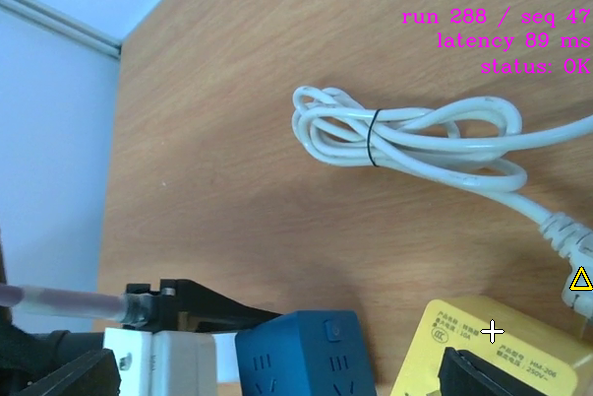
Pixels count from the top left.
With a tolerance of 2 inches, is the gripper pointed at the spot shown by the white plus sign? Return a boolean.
false
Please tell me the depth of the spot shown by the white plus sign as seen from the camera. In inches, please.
roughly 6.1 inches
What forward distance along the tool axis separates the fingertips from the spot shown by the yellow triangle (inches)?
roughly 2.7 inches
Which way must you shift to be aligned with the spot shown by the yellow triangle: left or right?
right
